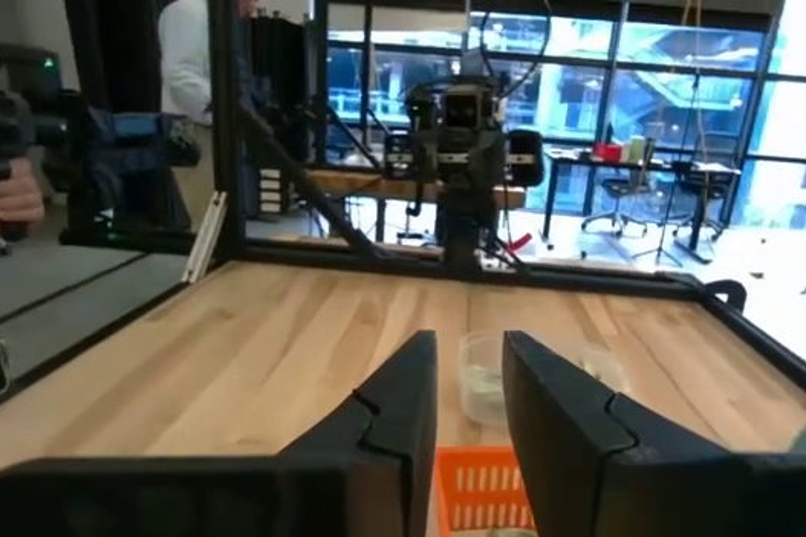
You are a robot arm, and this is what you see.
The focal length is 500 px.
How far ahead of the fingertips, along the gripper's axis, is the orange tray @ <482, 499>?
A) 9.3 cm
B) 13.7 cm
B
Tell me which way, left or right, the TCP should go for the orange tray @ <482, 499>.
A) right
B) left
A
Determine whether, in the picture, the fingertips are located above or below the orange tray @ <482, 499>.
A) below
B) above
B
